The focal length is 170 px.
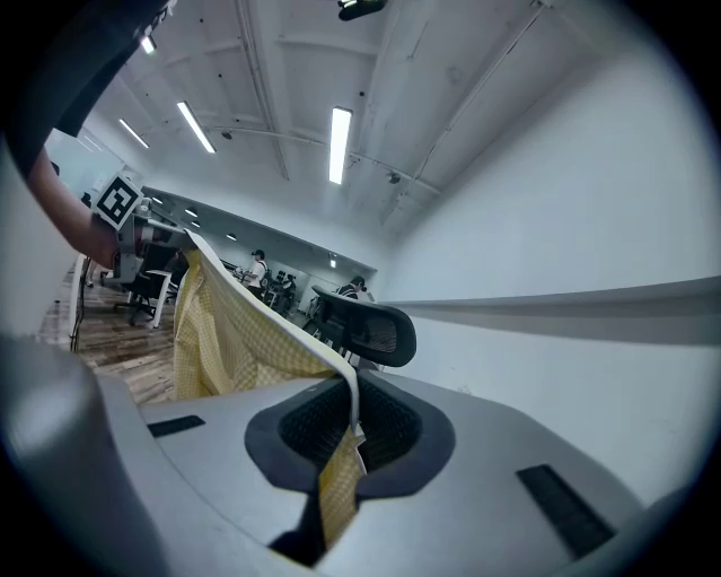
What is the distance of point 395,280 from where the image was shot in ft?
9.499

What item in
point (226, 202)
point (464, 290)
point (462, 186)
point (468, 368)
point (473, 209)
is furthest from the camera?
point (226, 202)

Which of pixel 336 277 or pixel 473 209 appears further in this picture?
pixel 336 277

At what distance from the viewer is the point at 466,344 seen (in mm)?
1100

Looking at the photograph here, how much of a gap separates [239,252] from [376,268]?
14.106 feet

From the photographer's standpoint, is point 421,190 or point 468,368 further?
point 421,190

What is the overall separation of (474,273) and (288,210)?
369.5cm

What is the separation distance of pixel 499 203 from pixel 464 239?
0.423 metres

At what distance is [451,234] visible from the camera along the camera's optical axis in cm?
157.3

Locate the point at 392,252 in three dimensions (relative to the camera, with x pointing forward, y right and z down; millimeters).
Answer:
(3727, 704, -804)

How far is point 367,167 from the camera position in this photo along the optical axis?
2405mm

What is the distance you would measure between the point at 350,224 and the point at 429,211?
181.0cm

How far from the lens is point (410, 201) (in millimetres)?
2563

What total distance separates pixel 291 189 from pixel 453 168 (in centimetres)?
332.0

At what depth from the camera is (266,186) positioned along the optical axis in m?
3.322

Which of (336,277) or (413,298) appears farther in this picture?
(336,277)

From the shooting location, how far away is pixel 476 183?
1310mm

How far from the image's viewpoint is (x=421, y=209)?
2.642 m

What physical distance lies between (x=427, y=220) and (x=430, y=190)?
1.447 feet

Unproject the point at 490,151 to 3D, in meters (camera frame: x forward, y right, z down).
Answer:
(1.142, 1.252, -1.310)

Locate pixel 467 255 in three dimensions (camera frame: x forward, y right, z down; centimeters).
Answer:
(124.6, 86.9, -26.4)

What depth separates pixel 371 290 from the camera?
364.5 centimetres

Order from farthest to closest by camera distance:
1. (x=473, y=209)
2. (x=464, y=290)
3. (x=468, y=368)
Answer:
(x=473, y=209) > (x=464, y=290) > (x=468, y=368)
